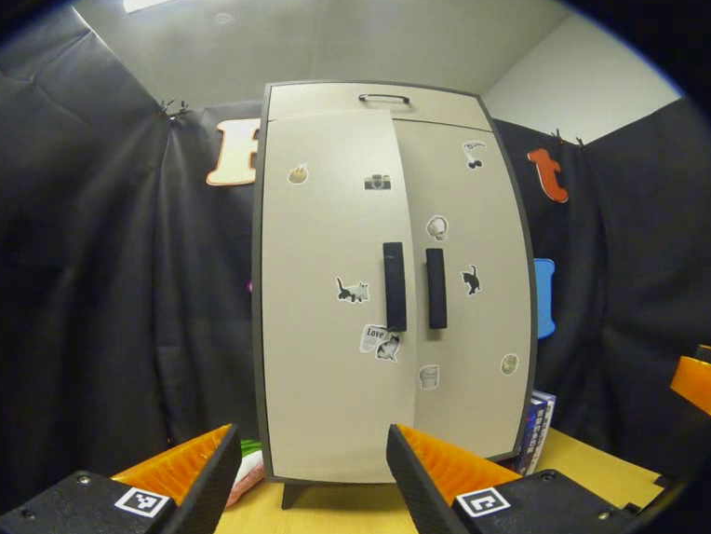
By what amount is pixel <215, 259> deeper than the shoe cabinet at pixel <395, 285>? 38.7 cm more distance.
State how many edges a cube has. A cube has 12 edges.
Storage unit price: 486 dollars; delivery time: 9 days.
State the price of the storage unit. 486 dollars
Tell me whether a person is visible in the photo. No, there is no person in view.
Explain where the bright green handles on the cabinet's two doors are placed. The door handles are actually black, and they sit near the middle where the two doors meet.
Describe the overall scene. A pale two-door cabinet with a dark frame stands on a yellowish surface, its doors decorated with stickers. Dark fabric hangs behind it with some colorful letter shapes, and orange-padded gripper fingers show along the bottom of the view.
